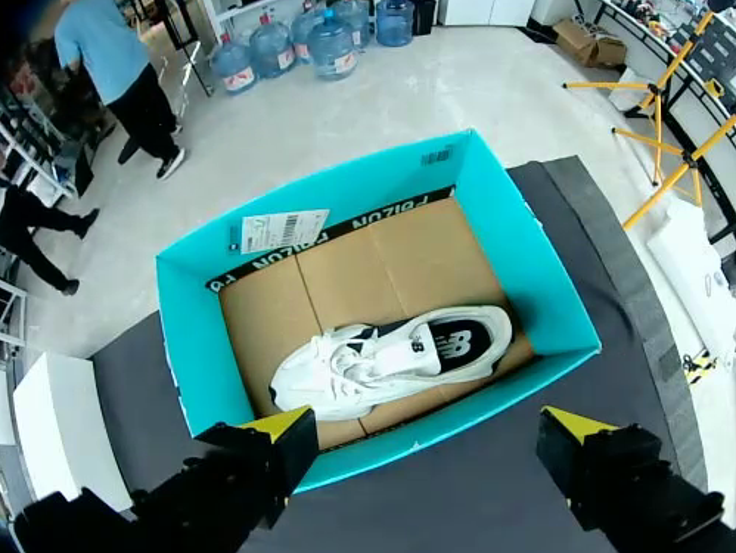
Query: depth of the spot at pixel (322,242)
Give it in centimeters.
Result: 44.9cm from the camera.
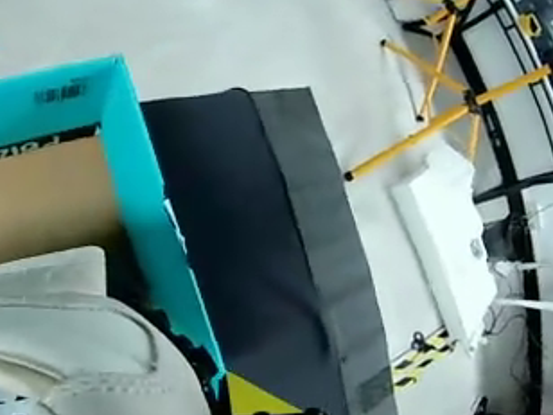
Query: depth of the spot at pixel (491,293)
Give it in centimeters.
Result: 184.8cm from the camera.
